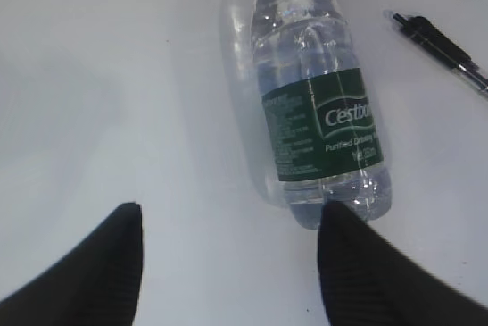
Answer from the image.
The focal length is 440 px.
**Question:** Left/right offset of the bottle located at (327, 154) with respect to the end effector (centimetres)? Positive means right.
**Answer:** 5.3

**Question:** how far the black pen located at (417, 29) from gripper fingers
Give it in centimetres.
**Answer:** 22.6

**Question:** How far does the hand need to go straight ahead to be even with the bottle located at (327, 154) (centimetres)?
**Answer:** 10.9

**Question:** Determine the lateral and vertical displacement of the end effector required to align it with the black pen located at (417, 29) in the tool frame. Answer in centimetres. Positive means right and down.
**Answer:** 12.3, -2.3

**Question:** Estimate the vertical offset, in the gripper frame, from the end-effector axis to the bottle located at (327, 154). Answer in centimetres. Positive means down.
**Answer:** 2.9

